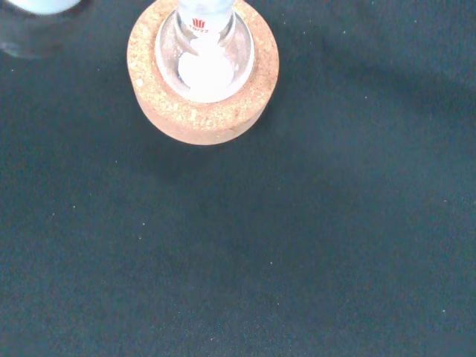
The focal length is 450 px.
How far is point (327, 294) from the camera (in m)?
0.25
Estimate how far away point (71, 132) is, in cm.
24.8
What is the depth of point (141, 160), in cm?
25.1
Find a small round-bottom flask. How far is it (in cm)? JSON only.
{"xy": [204, 41], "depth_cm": 19.9}
